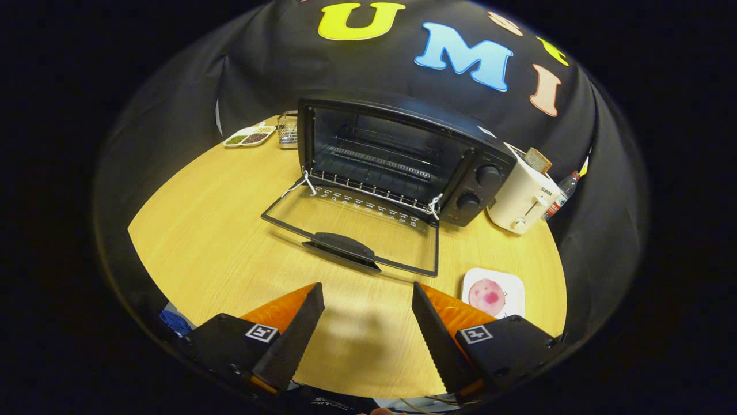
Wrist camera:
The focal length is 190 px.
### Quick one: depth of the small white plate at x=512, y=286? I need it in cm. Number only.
26.2

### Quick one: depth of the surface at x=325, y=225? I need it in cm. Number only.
31.0

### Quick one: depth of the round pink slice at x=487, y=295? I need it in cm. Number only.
24.7

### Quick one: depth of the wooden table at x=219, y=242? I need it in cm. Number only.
24.9

